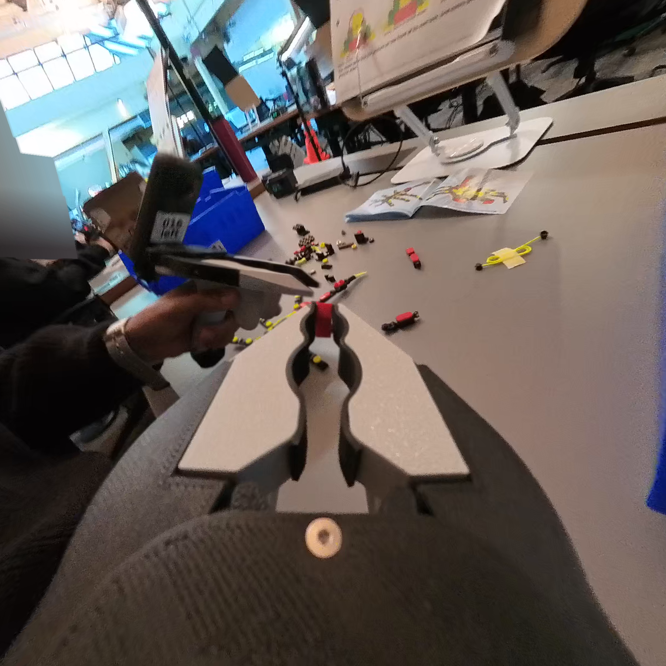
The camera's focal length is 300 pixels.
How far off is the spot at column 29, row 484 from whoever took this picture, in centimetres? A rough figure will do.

22 centimetres

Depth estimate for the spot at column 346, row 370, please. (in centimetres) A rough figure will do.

11 centimetres

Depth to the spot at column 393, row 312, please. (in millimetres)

314 millimetres

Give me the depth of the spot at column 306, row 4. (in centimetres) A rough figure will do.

162 centimetres

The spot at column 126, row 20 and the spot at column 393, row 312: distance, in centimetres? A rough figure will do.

735 centimetres

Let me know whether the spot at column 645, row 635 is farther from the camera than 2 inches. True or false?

true

